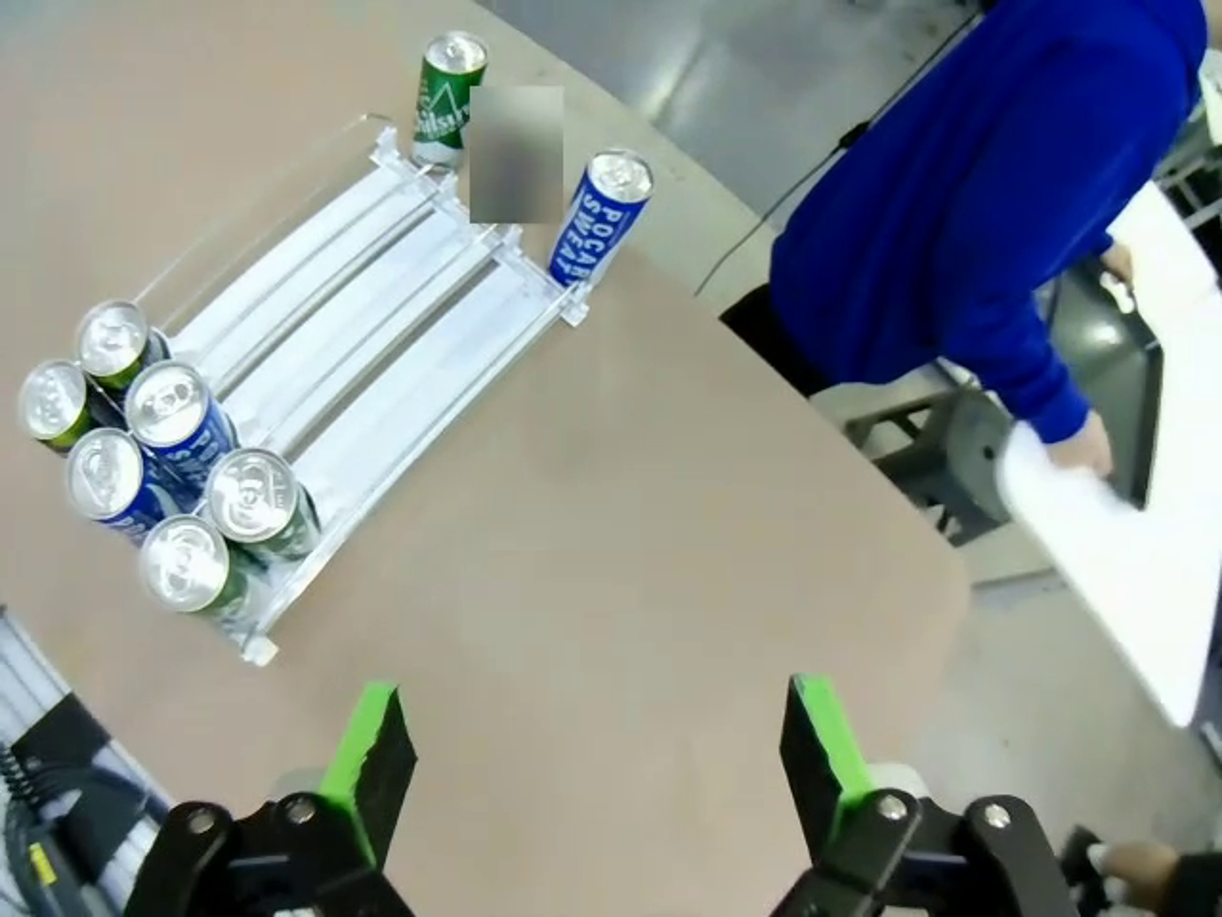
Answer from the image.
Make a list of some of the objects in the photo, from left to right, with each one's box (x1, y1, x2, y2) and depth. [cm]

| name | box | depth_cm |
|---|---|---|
| green can | [19, 361, 124, 455] | 31.8 |
| blue can | [67, 428, 181, 544] | 30.5 |
| green can | [76, 300, 170, 395] | 33.9 |
| blue can | [126, 361, 239, 504] | 32.6 |
| green can | [139, 516, 267, 625] | 31.0 |
| green can | [204, 447, 321, 564] | 33.0 |
| green can | [412, 31, 487, 168] | 45.5 |
| blue can | [548, 149, 653, 287] | 46.6 |
| gray plastic chair | [844, 388, 1012, 546] | 132.5 |
| black tray | [1041, 260, 1163, 508] | 88.0 |

